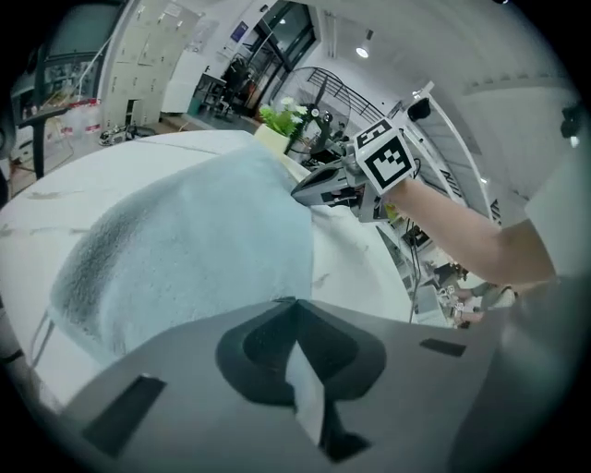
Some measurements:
Q: Which of these two is further from the camera: the spot at (422,260), the spot at (385,273)?
A: the spot at (422,260)
B: the spot at (385,273)
A: A
Q: Say whether the spot at (421,240) is located less than 40 in from the camera that shot this.
A: Yes
B: No
A: B
Q: How far does the camera sit from the spot at (213,272)?
A: 4.2 in
B: 5.9 in
A: A
Q: I'd like the distance from the camera to the spot at (376,295).
A: 1.8 in
B: 4.0 in
C: 8.7 in
A: C
Q: How far is the spot at (379,158) from me, looking through this camera?
A: 5.5 in
B: 10.1 in
A: A
Q: Camera distance of the spot at (174,257)?
A: 3.7 in
B: 6.8 in
A: A
